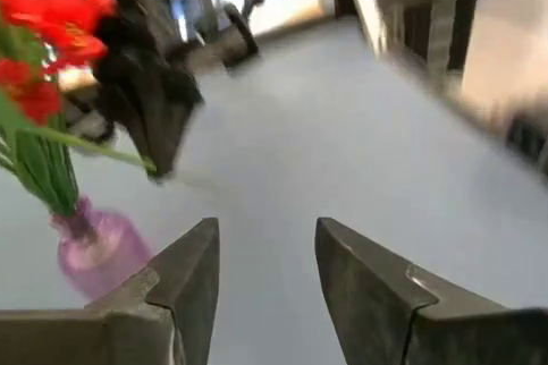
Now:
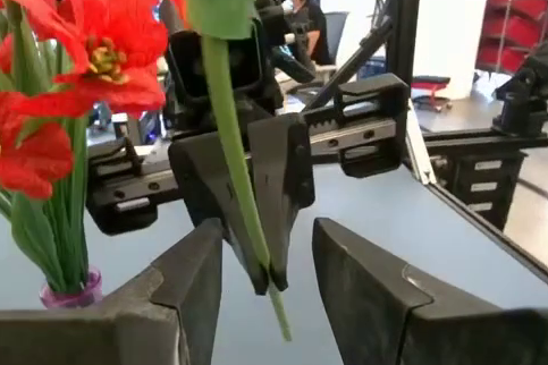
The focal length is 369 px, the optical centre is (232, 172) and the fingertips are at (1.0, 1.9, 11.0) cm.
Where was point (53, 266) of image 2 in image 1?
[49, 192]
